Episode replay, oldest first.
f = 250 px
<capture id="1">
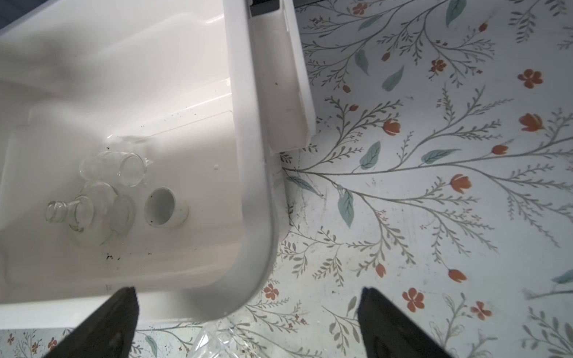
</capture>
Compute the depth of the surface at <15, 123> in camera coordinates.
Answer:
The surface at <15, 123> sits about 9.4 inches away.
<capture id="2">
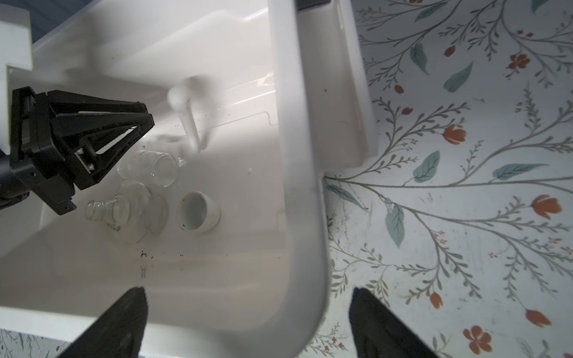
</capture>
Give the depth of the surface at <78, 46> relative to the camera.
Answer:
It's roughly 8.1 inches from the lens.
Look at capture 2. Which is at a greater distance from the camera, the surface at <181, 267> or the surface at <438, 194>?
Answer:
Farther: the surface at <181, 267>
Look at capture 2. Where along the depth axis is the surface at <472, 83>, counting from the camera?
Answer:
9.5 inches or so.
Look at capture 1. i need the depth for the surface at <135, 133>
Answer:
Approximately 13.4 inches.
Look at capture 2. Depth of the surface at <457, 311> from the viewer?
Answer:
I'd say 8.6 inches.
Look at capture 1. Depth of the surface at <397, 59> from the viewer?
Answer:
Roughly 11.0 inches.
